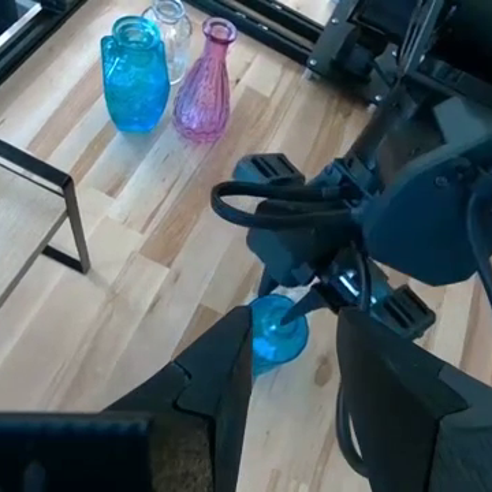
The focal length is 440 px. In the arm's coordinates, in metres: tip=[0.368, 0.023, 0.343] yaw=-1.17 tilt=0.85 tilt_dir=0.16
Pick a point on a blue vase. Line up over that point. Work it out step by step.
Blue vase: at (131, 48)
Spot straight below the gripper: (178, 435)
Error right in the picture ≈ -0.085 m
Error up in the picture ≈ 0.346 m
Picture right, in the arm's axes = (cos(yaw), sin(yaw)) = (cos(-1.17), sin(-1.17)) = (0.390, -0.921)
Picture up, in the arm's axes = (-sin(yaw), cos(yaw)) = (0.921, 0.390)
Move = error right × picture right + error up × picture up = -0.085 × (0.390, -0.921) + 0.346 × (0.921, 0.390) = (0.286, 0.213) m
Target = tip + move = (0.368, 0.023) + (0.286, 0.213) = (0.654, 0.236) m
Length of the move = √(0.286² + 0.213²) = 0.357 m
Lined up before moving (within 0.02 m)? 0.357 ≥ 0.02, so no
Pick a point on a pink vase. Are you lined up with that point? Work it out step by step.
Pink vase: at (201, 107)
Spot straight below the gripper: (178, 435)
Error right in the picture ≈ -0.007 m, after correcting for the viewing angle (in raw pixels, the point is right of the landing spot)
Error up in the picture ≈ 0.346 m
Picture right, in the arm's axes = (cos(yaw), sin(yaw)) = (cos(-1.17), sin(-1.17)) = (0.390, -0.921)
Picture up, in the arm's axes = (-sin(yaw), cos(yaw)) = (0.921, 0.390)
Move = error right × picture right + error up × picture up = -0.007 × (0.390, -0.921) + 0.346 × (0.921, 0.390) = (0.316, 0.141) m
Target = tip + move = (0.368, 0.023) + (0.316, 0.141) = (0.684, 0.164) m
Length of the move = √(0.316² + 0.141²) = 0.346 m
Lined up (within 0.02 m)? 0.346 ≥ 0.02, so no
